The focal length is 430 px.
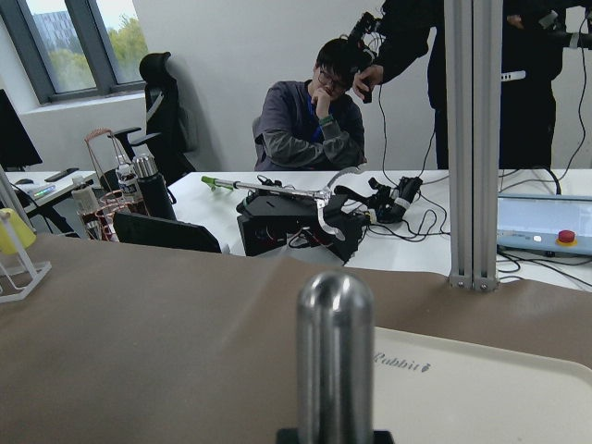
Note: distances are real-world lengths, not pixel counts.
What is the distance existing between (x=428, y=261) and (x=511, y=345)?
39.4 cm

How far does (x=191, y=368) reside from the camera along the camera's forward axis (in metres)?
0.631

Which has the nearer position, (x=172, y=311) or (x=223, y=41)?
(x=172, y=311)

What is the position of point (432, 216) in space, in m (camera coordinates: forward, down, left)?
(1.109, -0.010, -0.351)

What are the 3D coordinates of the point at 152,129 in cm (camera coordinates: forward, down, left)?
(305.6, -65.5, 103.5)

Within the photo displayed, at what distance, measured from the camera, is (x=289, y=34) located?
263.7 cm

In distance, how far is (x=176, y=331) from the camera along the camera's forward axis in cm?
71.6

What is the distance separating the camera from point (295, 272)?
2.640 ft

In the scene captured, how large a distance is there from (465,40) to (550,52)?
0.959 m

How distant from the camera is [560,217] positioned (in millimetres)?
937

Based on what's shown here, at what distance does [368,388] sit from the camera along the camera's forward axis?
103mm

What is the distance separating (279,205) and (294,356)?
48.7cm

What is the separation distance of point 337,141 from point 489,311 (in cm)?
125.0

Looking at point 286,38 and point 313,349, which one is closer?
point 313,349

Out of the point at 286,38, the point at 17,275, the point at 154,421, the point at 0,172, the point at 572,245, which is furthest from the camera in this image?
the point at 286,38

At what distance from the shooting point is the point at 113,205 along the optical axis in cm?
131.1

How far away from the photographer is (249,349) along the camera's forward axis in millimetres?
646

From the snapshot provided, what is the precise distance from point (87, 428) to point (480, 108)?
659mm

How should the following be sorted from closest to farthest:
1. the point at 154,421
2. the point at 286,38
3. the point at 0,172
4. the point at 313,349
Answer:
the point at 313,349 → the point at 154,421 → the point at 0,172 → the point at 286,38

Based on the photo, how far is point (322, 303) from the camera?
0.103 meters

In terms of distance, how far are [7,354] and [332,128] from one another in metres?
1.358

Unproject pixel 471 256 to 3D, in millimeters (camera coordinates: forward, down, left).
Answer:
(641, 54, -261)

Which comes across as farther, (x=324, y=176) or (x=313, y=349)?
(x=324, y=176)
